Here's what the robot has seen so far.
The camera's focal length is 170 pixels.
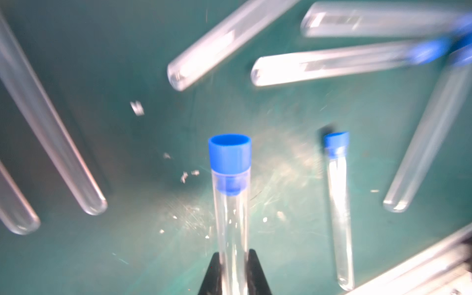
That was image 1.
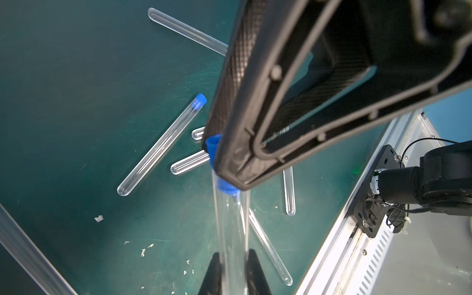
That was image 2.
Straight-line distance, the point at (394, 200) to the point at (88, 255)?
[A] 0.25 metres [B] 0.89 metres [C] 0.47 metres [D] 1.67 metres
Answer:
C
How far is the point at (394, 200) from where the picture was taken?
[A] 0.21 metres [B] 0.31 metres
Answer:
B
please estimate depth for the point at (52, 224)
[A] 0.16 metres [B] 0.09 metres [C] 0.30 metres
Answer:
A
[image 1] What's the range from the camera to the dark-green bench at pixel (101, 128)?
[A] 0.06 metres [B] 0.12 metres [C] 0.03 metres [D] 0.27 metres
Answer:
B
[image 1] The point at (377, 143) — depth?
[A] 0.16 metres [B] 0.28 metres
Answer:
A
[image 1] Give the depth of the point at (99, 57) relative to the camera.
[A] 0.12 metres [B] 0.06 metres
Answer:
A
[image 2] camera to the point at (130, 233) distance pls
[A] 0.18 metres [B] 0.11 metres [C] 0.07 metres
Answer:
A
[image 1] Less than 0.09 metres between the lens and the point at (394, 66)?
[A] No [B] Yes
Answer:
A
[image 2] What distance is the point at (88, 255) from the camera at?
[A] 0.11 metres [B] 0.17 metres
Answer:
B
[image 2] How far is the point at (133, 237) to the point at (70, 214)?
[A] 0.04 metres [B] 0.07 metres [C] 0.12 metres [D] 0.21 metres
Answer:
B
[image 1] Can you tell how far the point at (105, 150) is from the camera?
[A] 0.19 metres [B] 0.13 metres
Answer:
B
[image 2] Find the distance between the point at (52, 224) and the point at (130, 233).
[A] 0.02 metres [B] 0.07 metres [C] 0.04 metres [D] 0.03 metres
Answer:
B
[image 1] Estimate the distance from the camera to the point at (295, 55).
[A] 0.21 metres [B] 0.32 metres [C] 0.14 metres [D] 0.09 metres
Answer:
C
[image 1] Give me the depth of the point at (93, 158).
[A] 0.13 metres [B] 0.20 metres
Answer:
A
